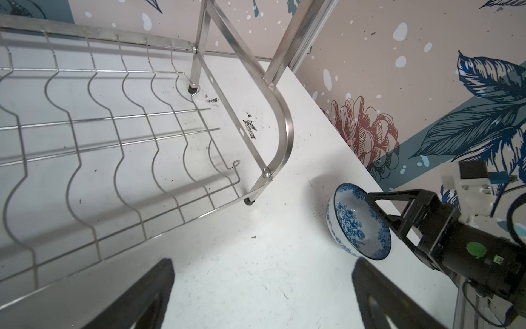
If x were measured leftward from the right edge, which of the blue-floral bowl at (359, 230) and the image centre would have the higher x, the centre or the object? Answer in JSON. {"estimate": "the centre"}
If the dish rack at (116, 168) were pushed directly away from the centre of the photo, which way would it move in the image, right or left? Answer in JSON. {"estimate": "left"}
